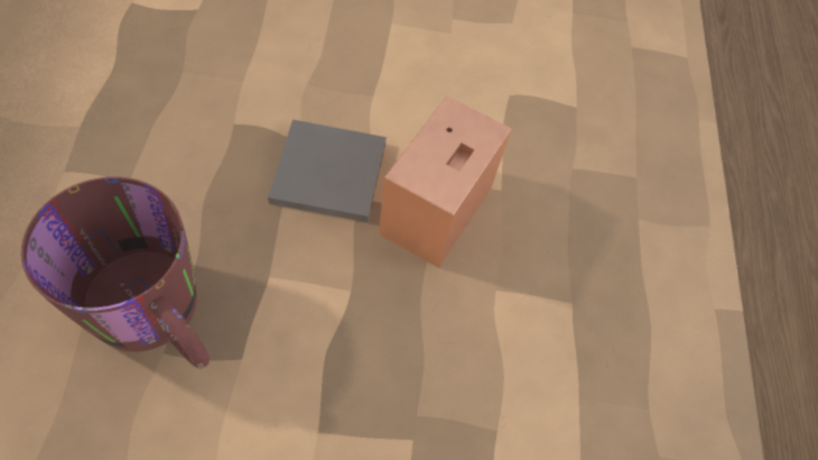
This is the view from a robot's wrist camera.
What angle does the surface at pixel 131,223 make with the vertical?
6°
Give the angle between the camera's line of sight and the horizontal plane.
59°
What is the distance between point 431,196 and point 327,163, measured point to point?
11 centimeters
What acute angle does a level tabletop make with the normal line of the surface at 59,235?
5°
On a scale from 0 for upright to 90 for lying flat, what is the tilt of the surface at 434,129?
90°
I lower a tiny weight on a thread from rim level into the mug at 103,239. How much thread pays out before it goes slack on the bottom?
8 centimeters
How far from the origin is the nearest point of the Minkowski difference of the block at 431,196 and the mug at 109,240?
12 centimeters
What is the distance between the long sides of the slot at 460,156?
1 centimeter
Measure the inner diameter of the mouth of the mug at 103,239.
8 centimeters
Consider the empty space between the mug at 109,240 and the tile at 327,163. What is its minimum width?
7 centimeters
